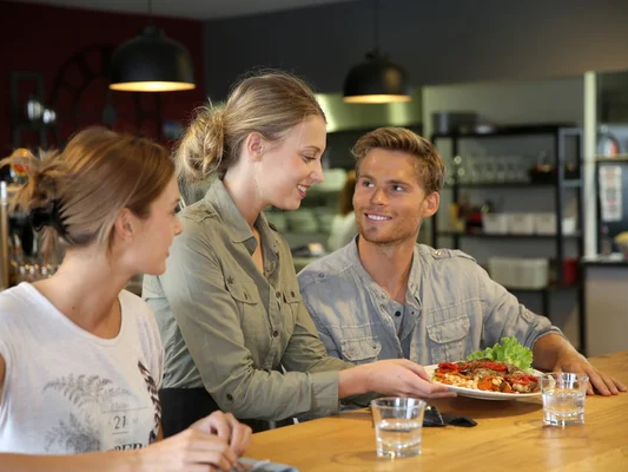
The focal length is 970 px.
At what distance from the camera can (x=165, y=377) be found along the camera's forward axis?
2.36 m

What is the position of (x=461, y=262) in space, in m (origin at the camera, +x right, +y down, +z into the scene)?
(0.46, 0.08, 3.01)

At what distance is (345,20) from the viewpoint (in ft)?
29.1

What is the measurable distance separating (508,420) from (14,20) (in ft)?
24.1

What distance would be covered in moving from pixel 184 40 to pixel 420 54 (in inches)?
102

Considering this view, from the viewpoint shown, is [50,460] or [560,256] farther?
[560,256]

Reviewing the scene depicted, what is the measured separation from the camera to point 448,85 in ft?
27.0

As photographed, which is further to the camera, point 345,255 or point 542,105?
point 542,105

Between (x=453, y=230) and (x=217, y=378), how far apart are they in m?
6.07

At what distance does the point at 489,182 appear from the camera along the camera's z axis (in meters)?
7.75

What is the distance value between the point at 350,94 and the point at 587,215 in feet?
7.09

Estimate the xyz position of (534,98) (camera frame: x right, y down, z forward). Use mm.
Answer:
(1742, -1085, 7699)

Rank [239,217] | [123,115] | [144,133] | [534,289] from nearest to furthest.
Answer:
[144,133] → [239,217] → [534,289] → [123,115]

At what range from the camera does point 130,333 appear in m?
1.91

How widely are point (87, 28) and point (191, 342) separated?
7252mm

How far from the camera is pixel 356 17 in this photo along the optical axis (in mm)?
8779

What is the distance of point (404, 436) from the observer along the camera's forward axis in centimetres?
180

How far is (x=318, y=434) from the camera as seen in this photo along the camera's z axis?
1.98 meters

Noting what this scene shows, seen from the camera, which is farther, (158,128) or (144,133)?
(158,128)

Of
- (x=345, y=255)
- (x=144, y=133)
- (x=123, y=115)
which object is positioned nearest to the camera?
(x=144, y=133)

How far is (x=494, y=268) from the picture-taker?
7.59 meters

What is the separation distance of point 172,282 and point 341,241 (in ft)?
16.9

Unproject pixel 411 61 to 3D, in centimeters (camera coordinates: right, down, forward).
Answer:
(85, -151, 846)
